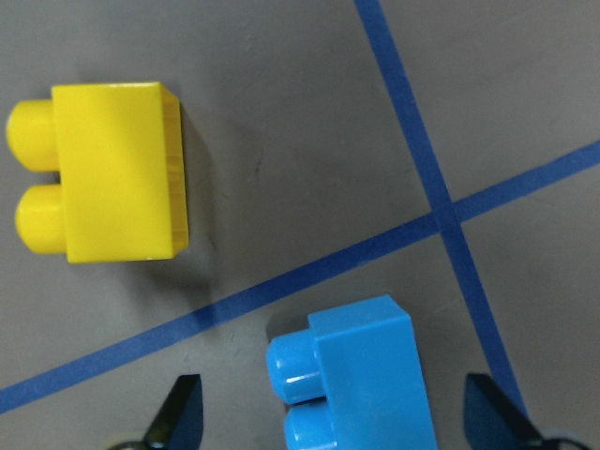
Distance of the surface at (535, 189) from the lens? 19.5cm.
What is the distance between the surface at (492, 320) and the surface at (142, 312), measured point to point? 15.6cm.
Depth of the surface at (492, 320) from the viewer? 19.9cm.
i need the depth for the surface at (534, 405) 20.4cm.
How far away does the surface at (401, 74) sit from the point where this was shot? 18.6cm.
need distance the surface at (147, 388) to the surface at (535, 189) 19.3cm.
From where this photo was taken, how far away is the surface at (142, 312)? 18.6cm.
